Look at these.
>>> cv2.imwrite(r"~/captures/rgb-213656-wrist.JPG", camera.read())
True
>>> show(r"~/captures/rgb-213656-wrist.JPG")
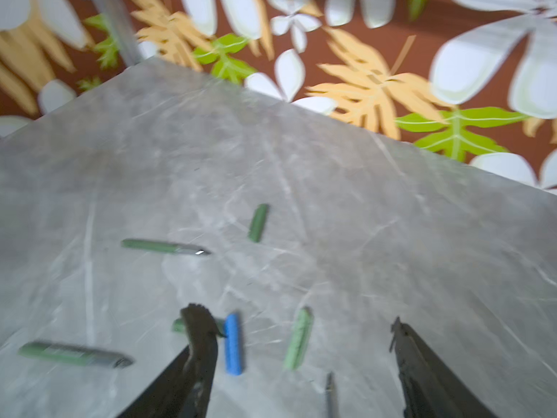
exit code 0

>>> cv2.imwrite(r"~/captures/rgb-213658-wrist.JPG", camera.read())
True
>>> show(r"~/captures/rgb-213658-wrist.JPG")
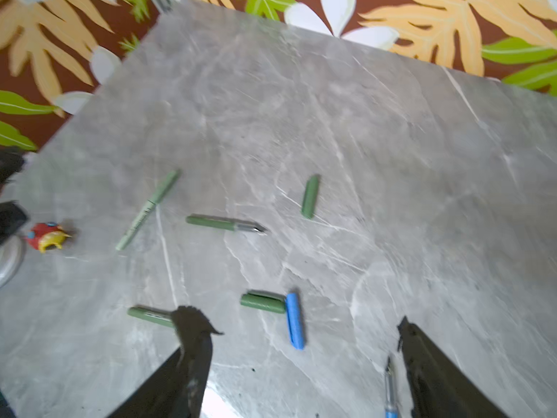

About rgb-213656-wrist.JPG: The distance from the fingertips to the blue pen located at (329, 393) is 0.212 metres.
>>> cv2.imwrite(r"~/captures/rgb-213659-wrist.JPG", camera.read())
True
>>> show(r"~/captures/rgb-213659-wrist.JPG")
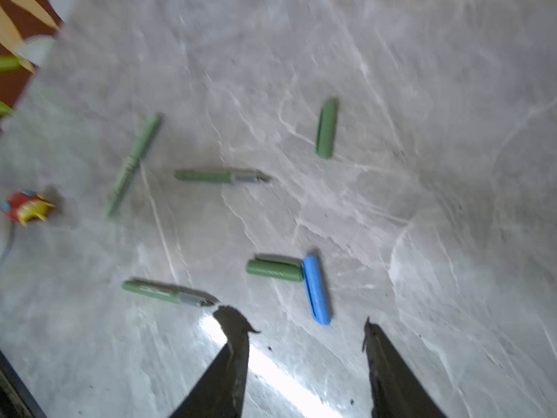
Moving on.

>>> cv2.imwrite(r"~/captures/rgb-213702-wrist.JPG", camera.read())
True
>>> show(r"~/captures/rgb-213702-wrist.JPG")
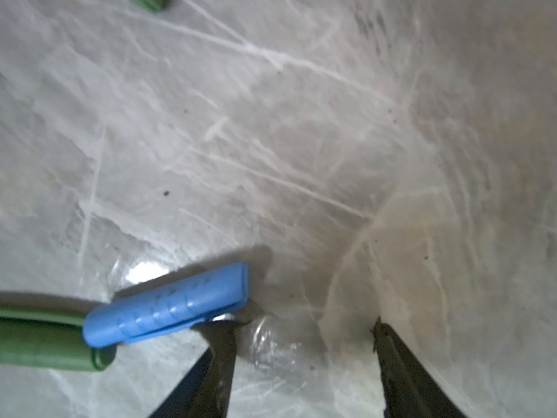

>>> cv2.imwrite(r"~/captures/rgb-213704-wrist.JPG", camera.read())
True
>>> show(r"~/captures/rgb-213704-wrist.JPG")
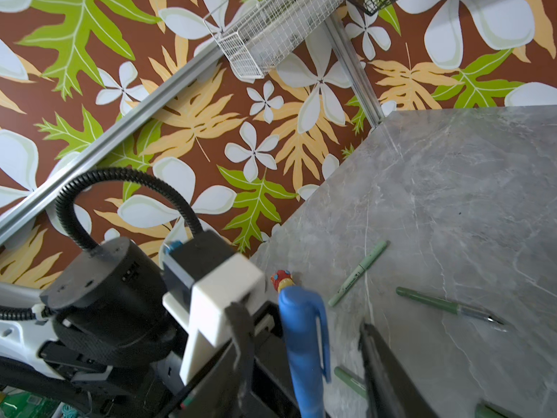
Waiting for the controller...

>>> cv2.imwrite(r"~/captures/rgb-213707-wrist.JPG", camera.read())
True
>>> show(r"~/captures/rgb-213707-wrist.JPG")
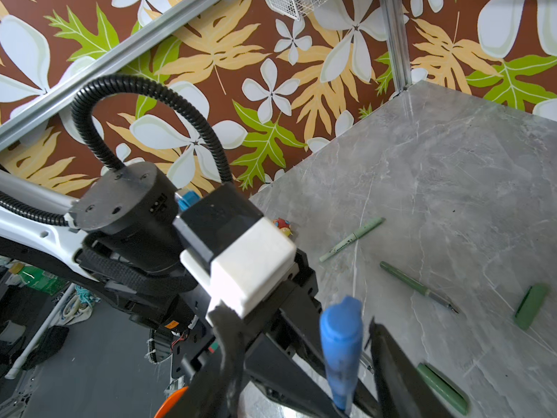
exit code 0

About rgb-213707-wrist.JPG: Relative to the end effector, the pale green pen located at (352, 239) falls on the right.
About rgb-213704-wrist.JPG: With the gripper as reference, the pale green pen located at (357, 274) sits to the right.
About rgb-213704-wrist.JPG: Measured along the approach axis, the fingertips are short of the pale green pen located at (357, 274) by 0.252 metres.
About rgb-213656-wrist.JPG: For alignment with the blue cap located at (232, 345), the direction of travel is left.
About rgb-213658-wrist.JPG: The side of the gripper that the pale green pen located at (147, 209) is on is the left.
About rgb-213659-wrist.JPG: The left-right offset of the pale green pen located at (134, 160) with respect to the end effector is 0.217 metres left.
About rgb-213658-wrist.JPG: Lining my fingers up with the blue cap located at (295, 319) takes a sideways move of 0.008 metres left.
